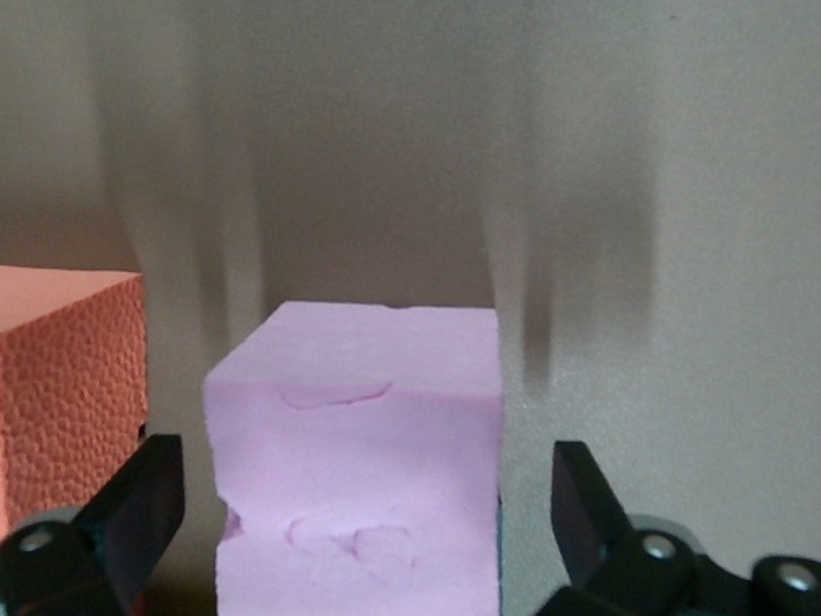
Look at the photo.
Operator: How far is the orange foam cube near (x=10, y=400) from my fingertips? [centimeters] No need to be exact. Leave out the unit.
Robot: 9
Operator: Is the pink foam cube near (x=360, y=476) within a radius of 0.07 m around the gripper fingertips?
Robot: yes
